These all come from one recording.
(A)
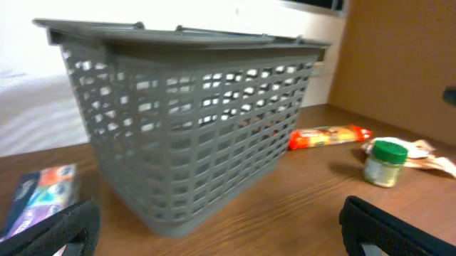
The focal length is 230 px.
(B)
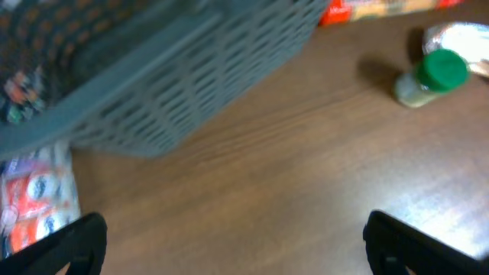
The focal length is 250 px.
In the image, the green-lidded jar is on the right.
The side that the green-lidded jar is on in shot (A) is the right.
